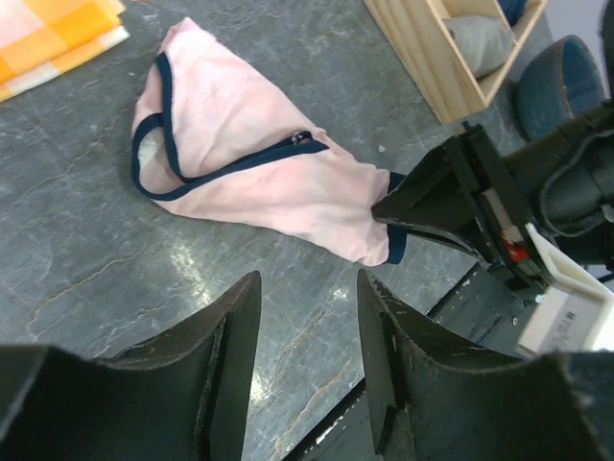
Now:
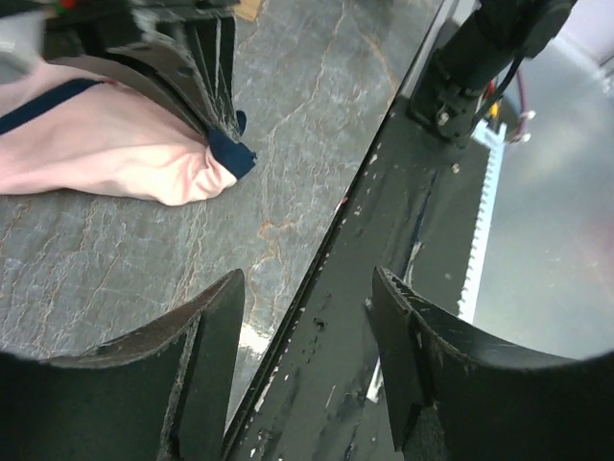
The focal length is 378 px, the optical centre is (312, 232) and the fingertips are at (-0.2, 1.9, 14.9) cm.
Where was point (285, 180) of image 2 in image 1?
[407, 270]
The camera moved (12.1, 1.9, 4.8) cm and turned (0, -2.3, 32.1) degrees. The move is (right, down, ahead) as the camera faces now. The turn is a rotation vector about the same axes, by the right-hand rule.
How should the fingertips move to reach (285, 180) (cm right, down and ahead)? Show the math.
Same point in image 1: (407, 270)
Lens distortion: small
With the camera's turn undone = (407, 270) rotated by (0, 2.3, -32.1) degrees = (428, 209)
Disparity in x = 428 − 285 = 143 px
Pixels from centre = 428 − 312 = 116 px
Depth = (focal length × move right − pixels from centre × move ahead) ÷ disparity = (378 × 12.1 − 116 × 4.8) ÷ 143 = (4573.8 − 556.8) ÷ 143 = 4017 ÷ 143 = 28.1 cm
Right of the camera = (x − centre x) × depth ÷ focal length = (285 − 312) × 28.1 ÷ 378 = -2.0 cm
Down from the camera = (y − centre y) × depth ÷ focal length = (180 − 232) × 28.1 ÷ 378 = -3.9 cm
From the fingertips = (right, down, depth) − fingertips = (-2.0, -3.9, 28.1) − (-0.2, 1.9, 14.9) = (-1.8, -5.8, 13.2) cm
Would the fingertips close on that exact spot? no
